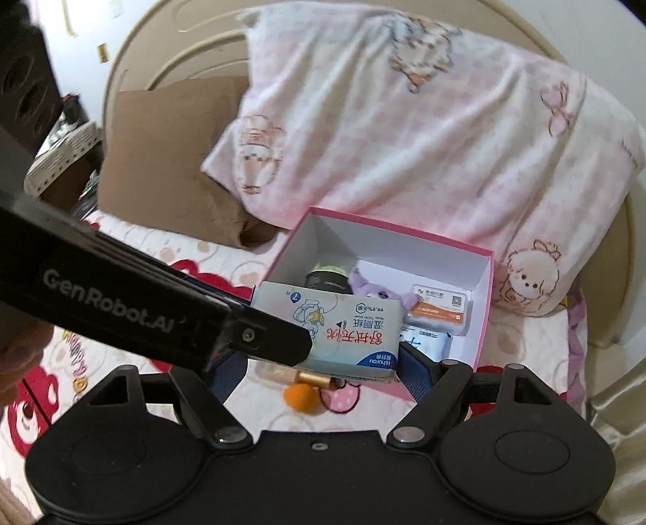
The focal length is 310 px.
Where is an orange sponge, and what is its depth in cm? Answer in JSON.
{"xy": [301, 396], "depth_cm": 35.4}
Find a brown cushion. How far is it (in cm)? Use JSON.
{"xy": [153, 183], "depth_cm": 52.4}
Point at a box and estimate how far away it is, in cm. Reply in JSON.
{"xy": [398, 257], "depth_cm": 42.6}
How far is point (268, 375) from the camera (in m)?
0.387
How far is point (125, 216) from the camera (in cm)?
60.1
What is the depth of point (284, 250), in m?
0.387
